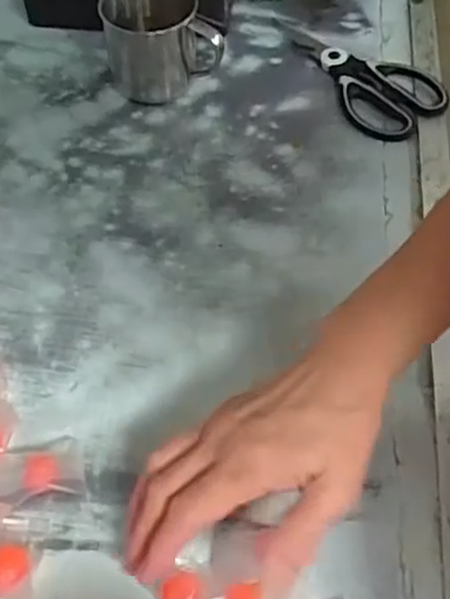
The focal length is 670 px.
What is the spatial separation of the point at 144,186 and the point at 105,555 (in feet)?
0.92

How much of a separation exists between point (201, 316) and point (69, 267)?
107 millimetres

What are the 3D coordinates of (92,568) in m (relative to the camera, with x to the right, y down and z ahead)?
(-0.073, 0.148, 0.383)

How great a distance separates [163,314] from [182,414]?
7.6 centimetres

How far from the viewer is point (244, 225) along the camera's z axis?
517 mm

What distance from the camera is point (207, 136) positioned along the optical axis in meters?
0.57

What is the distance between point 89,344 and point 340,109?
12.13 inches

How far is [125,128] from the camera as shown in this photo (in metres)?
0.58

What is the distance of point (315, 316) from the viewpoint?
0.47 m

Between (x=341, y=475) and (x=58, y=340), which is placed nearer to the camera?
(x=341, y=475)

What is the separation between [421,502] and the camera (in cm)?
39.6

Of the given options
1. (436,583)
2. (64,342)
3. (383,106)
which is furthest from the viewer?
(383,106)

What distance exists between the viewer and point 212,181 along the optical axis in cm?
54.2

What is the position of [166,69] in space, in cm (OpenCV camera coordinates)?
(-5.4, -21.2, 60.2)

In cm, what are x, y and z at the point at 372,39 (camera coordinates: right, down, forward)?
(14.5, -25.6, 64.5)

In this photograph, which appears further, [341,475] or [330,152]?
[330,152]

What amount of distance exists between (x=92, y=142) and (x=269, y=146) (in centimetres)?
15.1

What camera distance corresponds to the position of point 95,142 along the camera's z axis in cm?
56.6

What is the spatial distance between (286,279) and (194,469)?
0.19 m

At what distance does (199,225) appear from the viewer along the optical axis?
51.8 cm

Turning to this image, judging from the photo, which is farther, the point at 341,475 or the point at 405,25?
the point at 405,25

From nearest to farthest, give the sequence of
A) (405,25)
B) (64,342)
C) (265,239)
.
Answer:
(64,342), (265,239), (405,25)

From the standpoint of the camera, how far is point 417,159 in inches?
21.55
